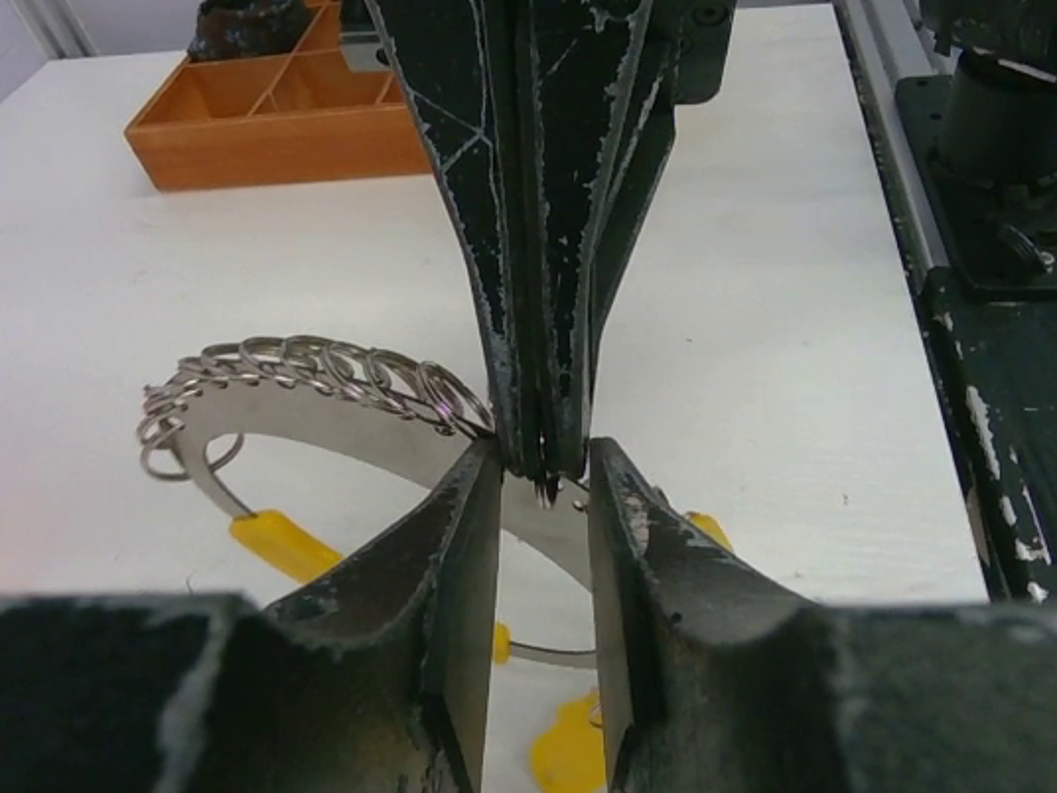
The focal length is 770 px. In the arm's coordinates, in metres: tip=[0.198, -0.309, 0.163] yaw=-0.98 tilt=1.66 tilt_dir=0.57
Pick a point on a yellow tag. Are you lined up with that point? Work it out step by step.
Yellow tag: pixel (566, 758)
Spot straight below the gripper: (541, 453)
Offset right in the picture ≈ -0.019 m (measured parallel to the ground, though from here the point appears right of the landing spot)
Offset up in the picture ≈ -0.011 m
Picture right, in the arm's axes = (cos(yaw), sin(yaw)) = (cos(-0.98), sin(-0.98)) = (0.557, -0.830)
Picture up, in the arm's axes = (-sin(yaw), cos(yaw)) = (0.830, 0.557)
Move = offset right × picture right + offset up × picture up = -0.019 × (0.557, -0.830) + (-0.011) × (0.830, 0.557) = (-0.020, 0.010) m
Target = tip + move = (0.198, -0.309) + (-0.020, 0.010) = (0.178, -0.299) m
Length of the move = √((-0.020)² + 0.010²) = 0.022 m
Lined up (within 0.02 m)? 0.022 ≥ 0.02, so no
